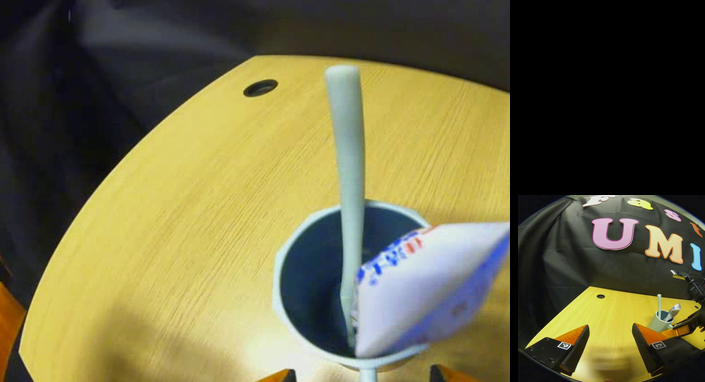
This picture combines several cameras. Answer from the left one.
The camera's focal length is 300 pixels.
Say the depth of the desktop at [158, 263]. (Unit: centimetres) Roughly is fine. About 29 centimetres.
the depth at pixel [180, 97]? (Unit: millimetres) About 523 millimetres.
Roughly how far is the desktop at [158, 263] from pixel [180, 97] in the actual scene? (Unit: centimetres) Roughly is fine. About 37 centimetres.
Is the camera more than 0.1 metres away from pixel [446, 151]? Yes.
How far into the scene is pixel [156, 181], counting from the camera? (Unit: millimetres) About 373 millimetres.
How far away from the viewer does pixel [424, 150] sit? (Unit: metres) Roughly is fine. About 0.26 metres.
